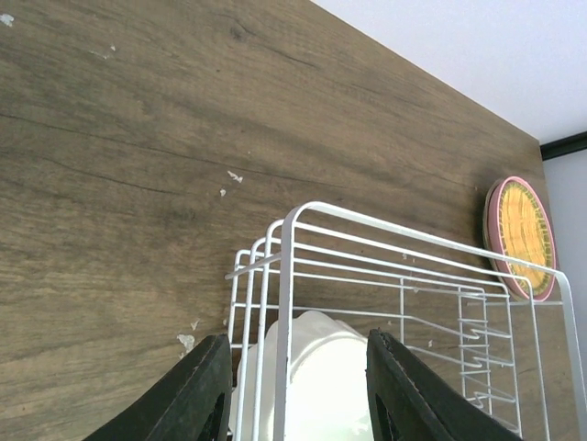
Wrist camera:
What's the spacing between the jaw tips and the rack seen at 328,261, in m? -> 0.267
